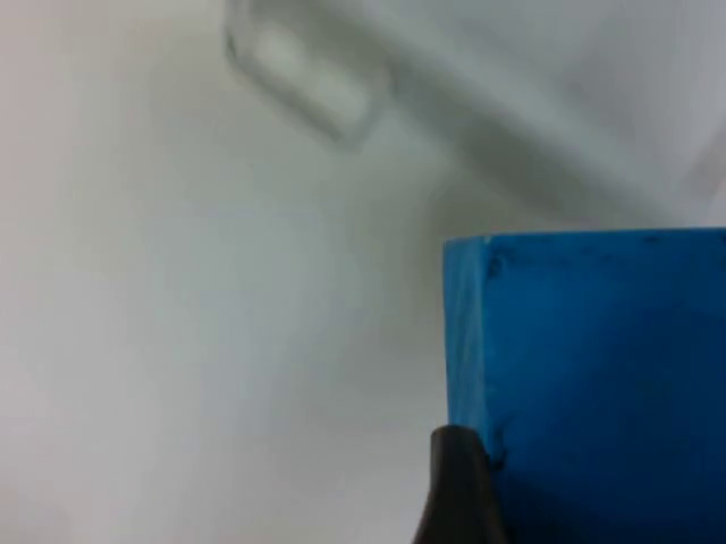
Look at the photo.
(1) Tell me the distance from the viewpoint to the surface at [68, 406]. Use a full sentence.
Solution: The surface at [68, 406] sits 30.8 cm from the camera.
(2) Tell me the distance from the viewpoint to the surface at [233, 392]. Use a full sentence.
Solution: The surface at [233, 392] sits 30.3 cm from the camera.
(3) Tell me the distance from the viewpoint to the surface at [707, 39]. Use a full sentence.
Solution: The surface at [707, 39] sits 30.9 cm from the camera.
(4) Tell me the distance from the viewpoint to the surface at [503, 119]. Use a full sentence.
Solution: The surface at [503, 119] sits 31.3 cm from the camera.
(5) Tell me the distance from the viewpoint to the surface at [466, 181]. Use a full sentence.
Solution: The surface at [466, 181] sits 31.0 cm from the camera.
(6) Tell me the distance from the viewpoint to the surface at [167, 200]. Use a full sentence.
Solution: The surface at [167, 200] sits 32.4 cm from the camera.
